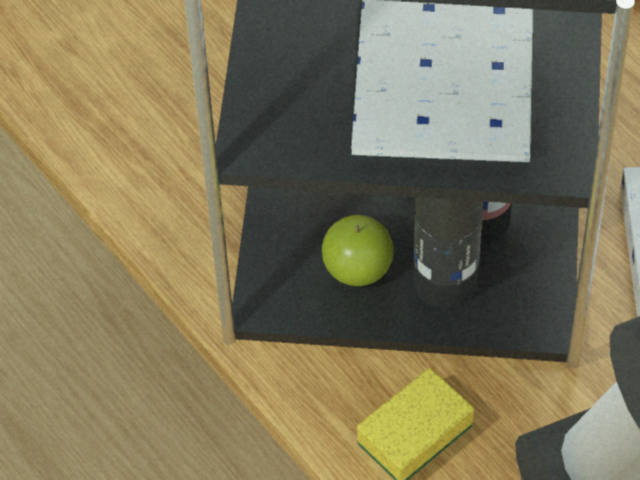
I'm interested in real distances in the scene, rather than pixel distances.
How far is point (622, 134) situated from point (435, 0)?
599 mm

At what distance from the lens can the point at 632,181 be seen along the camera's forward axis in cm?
209.6

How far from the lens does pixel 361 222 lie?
203.0 centimetres

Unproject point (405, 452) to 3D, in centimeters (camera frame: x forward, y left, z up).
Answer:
(194.2, -7.6, -18.8)

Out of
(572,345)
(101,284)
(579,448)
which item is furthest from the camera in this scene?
(101,284)

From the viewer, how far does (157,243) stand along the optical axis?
211.2cm

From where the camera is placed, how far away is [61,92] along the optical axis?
2.22 metres

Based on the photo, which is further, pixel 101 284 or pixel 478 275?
pixel 101 284

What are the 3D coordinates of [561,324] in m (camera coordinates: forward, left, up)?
(2.034, -0.224, -0.078)

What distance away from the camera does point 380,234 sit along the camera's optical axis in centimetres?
202.7

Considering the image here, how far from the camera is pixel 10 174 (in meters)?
2.95

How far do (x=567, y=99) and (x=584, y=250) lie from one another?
129 millimetres

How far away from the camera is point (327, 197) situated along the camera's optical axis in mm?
2119

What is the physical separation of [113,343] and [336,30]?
0.98 meters

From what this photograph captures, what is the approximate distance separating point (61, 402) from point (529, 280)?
2.899ft

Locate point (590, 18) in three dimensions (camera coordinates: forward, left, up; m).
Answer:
(1.912, -0.235, 0.193)

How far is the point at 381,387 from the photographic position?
2.02 m

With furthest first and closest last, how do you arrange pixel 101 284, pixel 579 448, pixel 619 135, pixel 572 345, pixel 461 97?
1. pixel 101 284
2. pixel 619 135
3. pixel 572 345
4. pixel 461 97
5. pixel 579 448

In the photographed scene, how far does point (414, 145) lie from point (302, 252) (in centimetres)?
28.8

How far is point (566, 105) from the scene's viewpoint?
73.24 inches

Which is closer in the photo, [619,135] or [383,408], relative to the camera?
[383,408]

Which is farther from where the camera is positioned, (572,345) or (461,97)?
(572,345)

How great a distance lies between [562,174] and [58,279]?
3.853 ft
